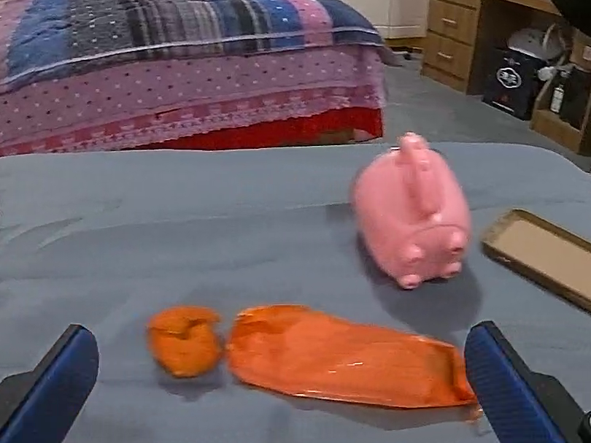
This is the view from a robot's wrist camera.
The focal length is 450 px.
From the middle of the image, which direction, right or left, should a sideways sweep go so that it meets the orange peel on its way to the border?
left

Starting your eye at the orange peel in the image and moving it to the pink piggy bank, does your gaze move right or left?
right

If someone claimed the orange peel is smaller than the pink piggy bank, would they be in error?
no

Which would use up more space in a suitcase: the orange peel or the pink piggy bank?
the pink piggy bank

